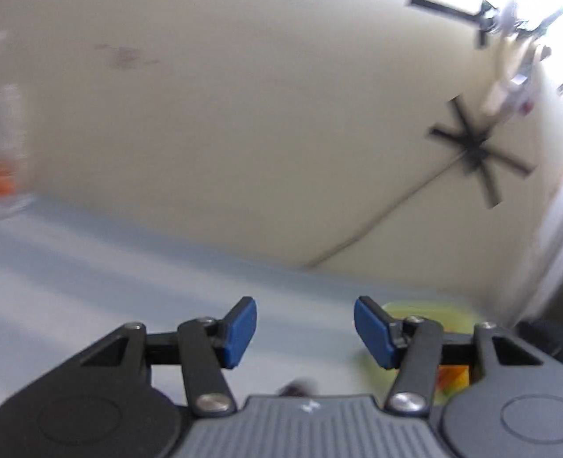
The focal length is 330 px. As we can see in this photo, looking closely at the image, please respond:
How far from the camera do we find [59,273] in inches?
11.27

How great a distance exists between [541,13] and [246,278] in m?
0.623

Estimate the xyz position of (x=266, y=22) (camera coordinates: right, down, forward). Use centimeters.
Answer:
(-2.3, -24.4, 33.7)

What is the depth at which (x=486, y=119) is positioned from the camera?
0.406 m

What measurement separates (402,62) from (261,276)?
1.102ft

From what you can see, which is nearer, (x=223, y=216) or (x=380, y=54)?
(x=380, y=54)

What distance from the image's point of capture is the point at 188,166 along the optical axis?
411 mm

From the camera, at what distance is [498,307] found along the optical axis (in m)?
0.572

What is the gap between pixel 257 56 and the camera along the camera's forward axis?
35.6 cm

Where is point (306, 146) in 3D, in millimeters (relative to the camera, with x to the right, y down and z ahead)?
(32, -106, 413)

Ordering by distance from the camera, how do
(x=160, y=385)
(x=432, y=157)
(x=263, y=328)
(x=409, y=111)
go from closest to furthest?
1. (x=160, y=385)
2. (x=263, y=328)
3. (x=409, y=111)
4. (x=432, y=157)

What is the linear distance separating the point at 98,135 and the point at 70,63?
4.35 inches

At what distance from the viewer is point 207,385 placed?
6.6cm

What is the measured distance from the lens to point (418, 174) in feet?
1.453

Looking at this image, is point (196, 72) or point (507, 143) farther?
point (507, 143)

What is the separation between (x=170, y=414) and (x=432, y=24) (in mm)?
475

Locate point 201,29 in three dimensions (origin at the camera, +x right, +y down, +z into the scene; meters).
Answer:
(-0.100, -0.236, 0.334)

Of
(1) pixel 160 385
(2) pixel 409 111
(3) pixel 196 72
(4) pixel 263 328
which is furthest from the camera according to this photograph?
(2) pixel 409 111

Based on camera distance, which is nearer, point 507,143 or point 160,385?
point 160,385

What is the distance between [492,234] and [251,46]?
0.501 m

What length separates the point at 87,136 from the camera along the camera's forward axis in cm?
37.5

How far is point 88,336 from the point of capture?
0.238m

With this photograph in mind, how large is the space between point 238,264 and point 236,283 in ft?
0.153
